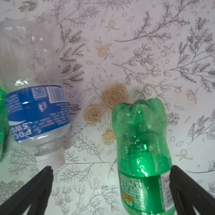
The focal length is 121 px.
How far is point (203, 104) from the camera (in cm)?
16.8
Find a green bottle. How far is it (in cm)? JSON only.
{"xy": [143, 148], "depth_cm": 12.1}
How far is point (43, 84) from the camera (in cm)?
13.5
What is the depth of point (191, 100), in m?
0.169
